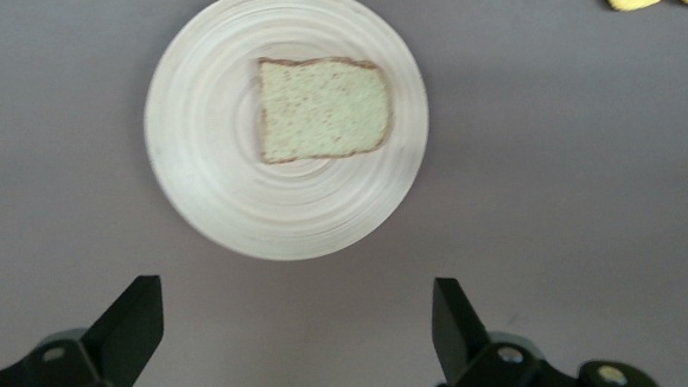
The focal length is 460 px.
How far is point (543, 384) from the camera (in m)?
0.100
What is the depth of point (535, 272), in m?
0.612
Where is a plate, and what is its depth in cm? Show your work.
Location: (307, 208)
Edges: (145, 122), (427, 122)
Size in the image = 427 - 145 = 282 px
True size ≈ 30.6 cm
Distance = focal length · true size / size in the image = 460 · 30.6 / 282 = 49.9 cm
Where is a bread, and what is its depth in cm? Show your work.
Location: (326, 107)
Edges: (263, 111), (391, 107)
Size in the image = √((391 - 263)² + (111 - 107)²) = 128 px
True size ≈ 14.0 cm
Distance = focal length · true size / size in the image = 460 · 14.0 / 128 = 50.3 cm
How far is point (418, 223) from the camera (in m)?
0.580
